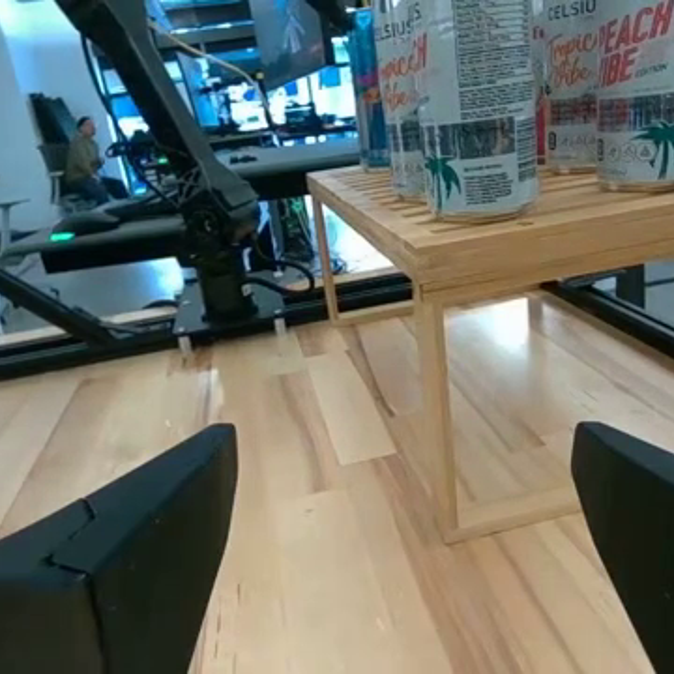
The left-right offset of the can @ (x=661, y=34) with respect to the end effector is 14 centimetres to the right.
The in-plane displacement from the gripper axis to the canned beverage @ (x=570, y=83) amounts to 13 centimetres to the right and 7 centimetres up.
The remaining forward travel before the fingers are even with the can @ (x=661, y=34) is 22 centimetres.
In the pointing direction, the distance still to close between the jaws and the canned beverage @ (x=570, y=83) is 32 centimetres.
